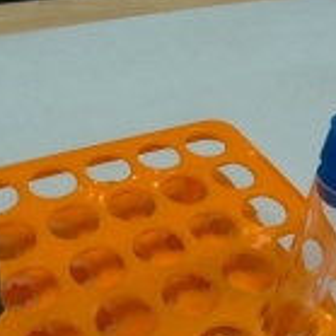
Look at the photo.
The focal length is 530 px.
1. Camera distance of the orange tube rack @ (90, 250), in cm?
Its depth is about 18.0 centimetres.
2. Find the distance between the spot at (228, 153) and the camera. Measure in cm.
About 22.7 centimetres.
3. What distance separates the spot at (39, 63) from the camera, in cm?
Close to 36.5 centimetres.
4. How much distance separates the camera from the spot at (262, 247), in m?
The spot at (262, 247) sits about 0.186 metres away.
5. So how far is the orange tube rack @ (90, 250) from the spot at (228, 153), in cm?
Close to 7.8 centimetres.
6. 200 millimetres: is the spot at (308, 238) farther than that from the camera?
no
